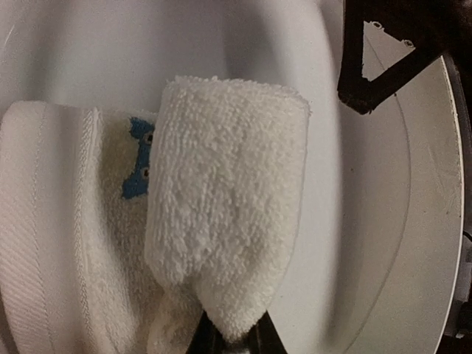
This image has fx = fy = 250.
Tell me the horizontal and vertical moves to align the end effector with the white towel at [228, 150].
Left: 0.3 cm and up: 6.7 cm
Please report the distance between the lens and the white towel at [228, 150].
About 6.5 cm
